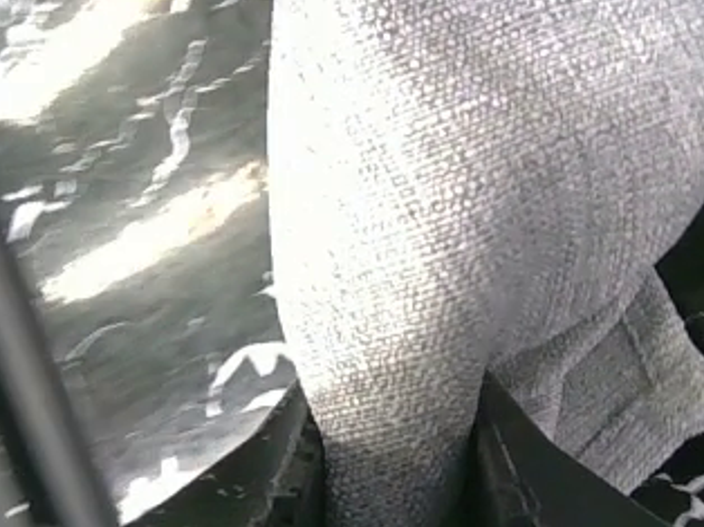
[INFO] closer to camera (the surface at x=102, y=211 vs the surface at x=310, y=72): the surface at x=310, y=72
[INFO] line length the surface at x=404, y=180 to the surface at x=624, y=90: 1.2 inches
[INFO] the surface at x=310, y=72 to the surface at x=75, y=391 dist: 6.0 inches
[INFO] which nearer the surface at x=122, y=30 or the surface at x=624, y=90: the surface at x=624, y=90
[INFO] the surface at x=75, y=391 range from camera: 9.1 inches
